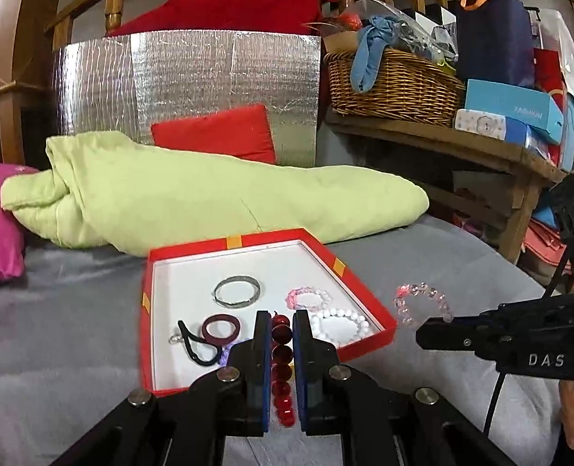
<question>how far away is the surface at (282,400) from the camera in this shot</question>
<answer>Roughly 10.6 cm from the viewpoint.</answer>
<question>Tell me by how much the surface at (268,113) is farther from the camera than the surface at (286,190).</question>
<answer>The surface at (268,113) is 51.8 cm farther back.</answer>
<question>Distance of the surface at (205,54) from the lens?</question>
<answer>Roughly 82.9 cm from the viewpoint.</answer>
